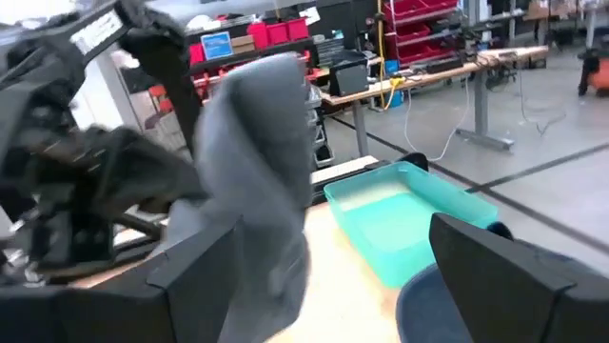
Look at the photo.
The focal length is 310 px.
[INFO] Up/down to aim the jaws at the grey cloth @ (252, 158) (camera frame): up
[INFO] the grey cloth @ (252, 158) left-right offset from the gripper axis (mm; count right as positive): -32
[INFO] jaw tips to the grey cloth @ (252, 158) forward along the tool axis (mm): 22
